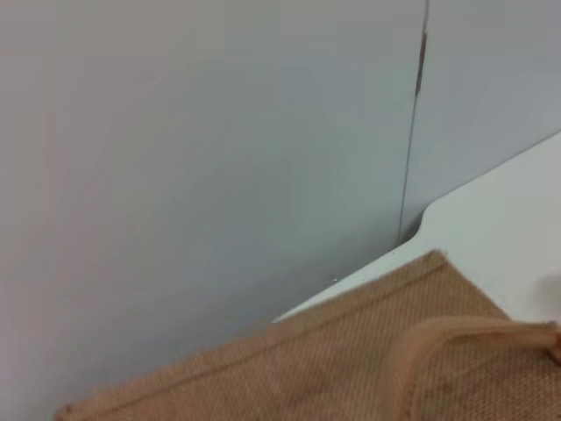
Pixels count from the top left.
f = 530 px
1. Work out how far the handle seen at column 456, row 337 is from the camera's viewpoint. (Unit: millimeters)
roughly 318 millimetres
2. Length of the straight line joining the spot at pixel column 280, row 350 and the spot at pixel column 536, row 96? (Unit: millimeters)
roughly 377 millimetres
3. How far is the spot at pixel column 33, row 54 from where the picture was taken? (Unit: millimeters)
roughly 227 millimetres
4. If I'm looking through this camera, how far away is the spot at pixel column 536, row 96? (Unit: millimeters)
roughly 517 millimetres
